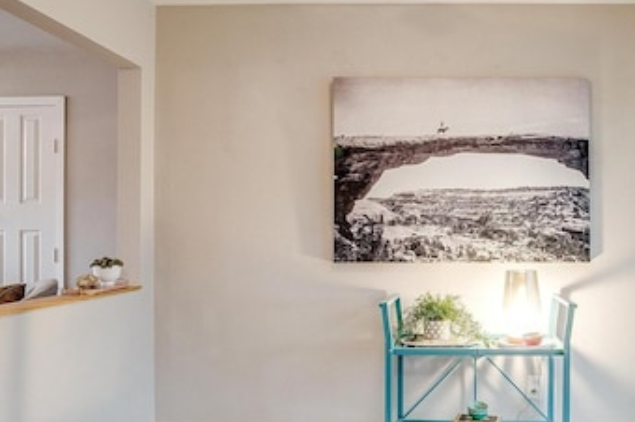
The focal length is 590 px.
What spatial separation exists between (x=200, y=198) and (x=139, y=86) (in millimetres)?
666

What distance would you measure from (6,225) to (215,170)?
6.05 ft

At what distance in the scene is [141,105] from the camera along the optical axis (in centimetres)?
344

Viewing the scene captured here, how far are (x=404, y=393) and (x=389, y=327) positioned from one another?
0.65 m

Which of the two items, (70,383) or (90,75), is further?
(90,75)

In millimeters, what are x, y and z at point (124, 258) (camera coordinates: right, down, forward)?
(-1002, 262, 3421)

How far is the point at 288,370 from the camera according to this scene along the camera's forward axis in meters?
3.35

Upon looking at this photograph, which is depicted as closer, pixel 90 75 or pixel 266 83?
pixel 266 83

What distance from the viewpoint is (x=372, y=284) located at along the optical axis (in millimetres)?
3278

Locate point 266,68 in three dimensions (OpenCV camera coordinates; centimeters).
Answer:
(-26, -79, 344)

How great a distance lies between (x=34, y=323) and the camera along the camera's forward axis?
103 inches

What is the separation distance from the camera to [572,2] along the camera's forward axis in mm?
3099

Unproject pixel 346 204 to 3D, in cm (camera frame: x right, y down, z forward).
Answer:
(17, -3, 327)

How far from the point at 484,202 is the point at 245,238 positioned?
1336 millimetres

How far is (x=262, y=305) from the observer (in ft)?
11.1

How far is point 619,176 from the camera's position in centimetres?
303

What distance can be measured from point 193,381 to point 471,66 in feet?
7.65

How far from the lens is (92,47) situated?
3.09 metres

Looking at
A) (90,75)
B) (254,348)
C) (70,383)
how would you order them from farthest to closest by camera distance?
(90,75) > (254,348) > (70,383)

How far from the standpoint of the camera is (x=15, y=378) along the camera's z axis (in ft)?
8.16

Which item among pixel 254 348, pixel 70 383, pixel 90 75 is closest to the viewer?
pixel 70 383

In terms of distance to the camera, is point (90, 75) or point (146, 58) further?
point (90, 75)

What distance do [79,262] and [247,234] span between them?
1538mm
